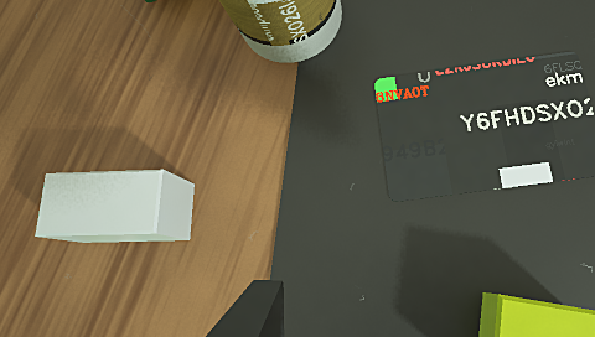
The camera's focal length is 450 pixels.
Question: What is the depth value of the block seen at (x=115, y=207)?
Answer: about 17.4 centimetres

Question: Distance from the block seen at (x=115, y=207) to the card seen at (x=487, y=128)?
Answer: about 14.5 centimetres

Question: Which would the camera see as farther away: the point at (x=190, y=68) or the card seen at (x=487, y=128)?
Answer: the point at (x=190, y=68)

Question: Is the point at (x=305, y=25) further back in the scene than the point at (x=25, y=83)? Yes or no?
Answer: no

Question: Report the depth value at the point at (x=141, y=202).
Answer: about 17.2 centimetres

